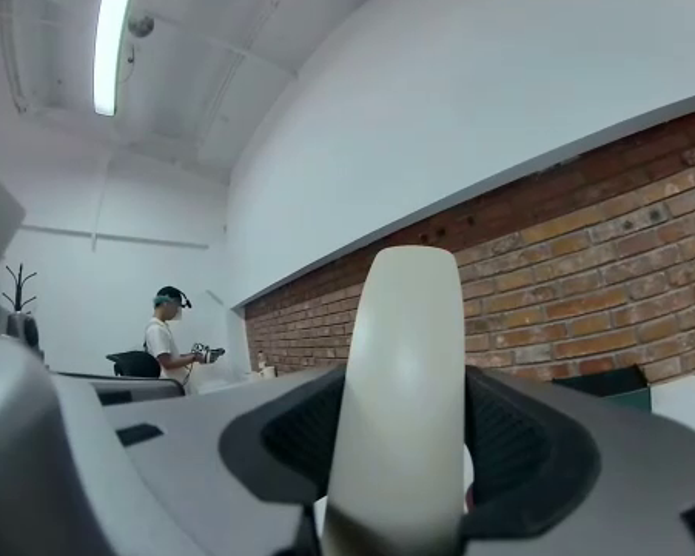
<question>At what distance from the camera does the handset @ (402, 384) appear?
A. 3.8 cm
B. 8.3 cm</question>
<answer>B</answer>
<question>What's the as-the-crow-flies distance from the spot at pixel (412, 325) to the handset @ (402, 384)?
A. 2.4 cm
B. 4.7 cm
C. 1.2 cm
D. 9.2 cm</question>
<answer>A</answer>
<question>Tell me how far into the scene the spot at pixel (549, 341) sits, measured from the camera.
A. 255.7 cm
B. 86.7 cm
C. 148.9 cm
D. 50.5 cm</question>
<answer>D</answer>
<question>Now determine: the spot at pixel (248, 140) or the spot at pixel (577, 373), which is farther from the camera?
A. the spot at pixel (577, 373)
B. the spot at pixel (248, 140)</question>
<answer>B</answer>
<question>Let me know the depth of the spot at pixel (412, 325).
A. 16.2 cm
B. 9.4 cm</question>
<answer>B</answer>
<question>Determine whether the spot at pixel (342, 100) or the spot at pixel (205, 271) is closer to the camera.
A. the spot at pixel (342, 100)
B. the spot at pixel (205, 271)</question>
<answer>A</answer>
<question>Distance of the spot at pixel (248, 140) relative to the spot at pixel (549, 341)?
A. 502.3 cm
B. 318.2 cm
C. 1251.8 cm
D. 792.9 cm</question>
<answer>B</answer>
<question>Work out how far the spot at pixel (552, 371) is from the camera's viewpoint.
A. 22.9 cm
B. 10.7 cm
C. 49.2 cm
D. 105.5 cm</question>
<answer>C</answer>
